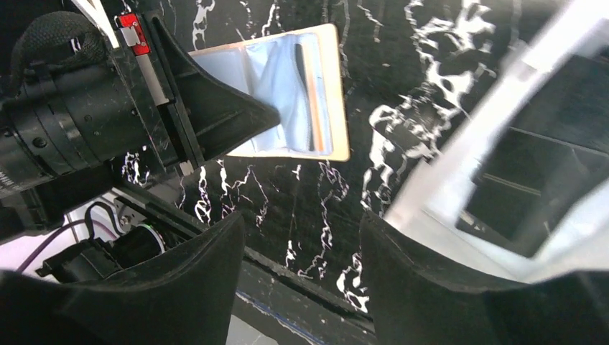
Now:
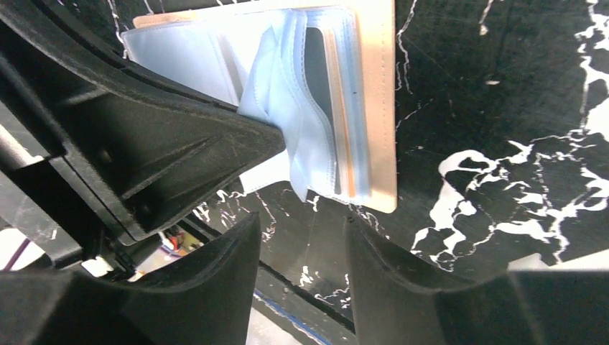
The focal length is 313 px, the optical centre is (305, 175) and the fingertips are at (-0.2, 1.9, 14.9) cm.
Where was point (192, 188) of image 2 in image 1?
[225, 143]
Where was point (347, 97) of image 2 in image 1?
[316, 81]
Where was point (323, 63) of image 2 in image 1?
[303, 63]
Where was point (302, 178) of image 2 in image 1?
[291, 143]
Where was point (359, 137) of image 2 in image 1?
[324, 107]
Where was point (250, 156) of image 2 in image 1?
[260, 125]
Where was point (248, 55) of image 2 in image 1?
[260, 65]
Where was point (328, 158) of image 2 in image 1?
[306, 125]
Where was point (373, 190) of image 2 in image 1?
[334, 145]
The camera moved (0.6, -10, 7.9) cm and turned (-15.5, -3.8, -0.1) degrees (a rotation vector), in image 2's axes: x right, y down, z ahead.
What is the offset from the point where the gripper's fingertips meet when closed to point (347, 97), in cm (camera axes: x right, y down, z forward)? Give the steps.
In image 1: (316, 81)
Lens distortion: small
Without the rotation = (316, 81) rotated by (15.5, 3.8, 0.1) degrees = (340, -23)
Shift in y = -23 - 97 = -120 px
Pixels from centre = -23 - 175 = -198 px
Depth = (focal length * move down - pixels from centre * move ahead) / shift = (313 * (-10) - (-198) * 7.9) / (-120) = (-3130 - (-1564.2)) / (-120) = -1565.8 / (-120) = 13.0 cm
Right of the camera = (x - centre x) * depth / focal length = (347 - 305) * 13.0 / 313 = 1.7 cm
Down from the camera = (y - centre y) * depth / focal length = (97 - 175) * 13.0 / 313 = -3.2 cm
Offset = (right, down, depth) - fingertips = (1.7, -3.2, 13.0) - (-0.2, 1.9, 14.9) = (1.9, -5.1, -1.9) cm
Would closing now pinch that exact spot? no
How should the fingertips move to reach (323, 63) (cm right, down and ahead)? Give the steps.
In image 1: (303, 63)
Lens distortion: small
Without the rotation = (303, 63) rotated by (15.5, 3.8, 0.1) degrees = (326, -46)
Shift in y = -46 - 63 = -109 px
Pixels from centre = -46 - 175 = -221 px
Depth = (focal length * move down - pixels from centre * move ahead) / shift = (313 * (-10) - (-221) * 7.9) / (-109) = (-3130 - (-1745.9)) / (-109) = -1384.1 / (-109) = 12.7 cm
Right of the camera = (x - centre x) * depth / focal length = (323 - 305) * 12.7 / 313 = 0.7 cm
Down from the camera = (y - centre y) * depth / focal length = (63 - 175) * 12.7 / 313 = -4.5 cm
Offset = (right, down, depth) - fingertips = (0.7, -4.5, 12.7) - (-0.2, 1.9, 14.9) = (0.9, -6.4, -2.2) cm
Would closing now pinch that exact spot? no
